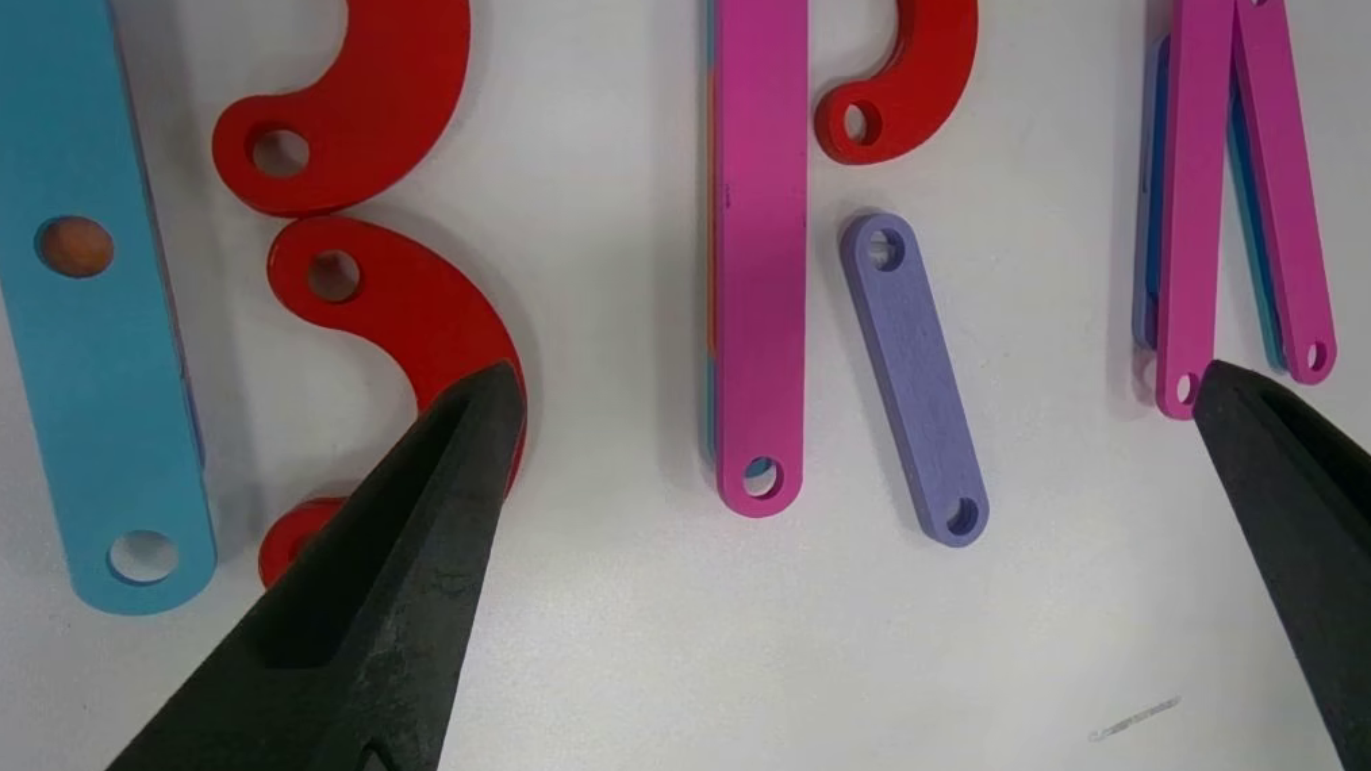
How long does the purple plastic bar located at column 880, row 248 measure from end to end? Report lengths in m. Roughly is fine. 0.09
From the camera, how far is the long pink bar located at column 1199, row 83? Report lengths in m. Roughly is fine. 0.24
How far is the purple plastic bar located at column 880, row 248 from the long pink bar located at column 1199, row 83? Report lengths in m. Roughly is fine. 0.11
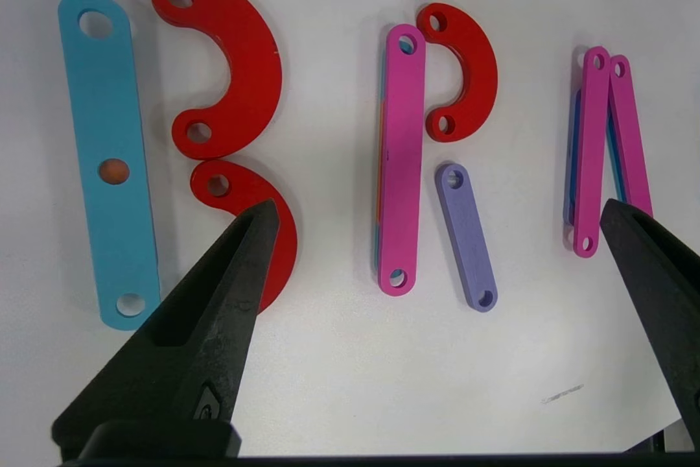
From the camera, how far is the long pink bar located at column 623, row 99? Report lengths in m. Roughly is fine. 0.27
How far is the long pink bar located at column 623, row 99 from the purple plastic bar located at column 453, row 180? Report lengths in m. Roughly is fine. 0.13
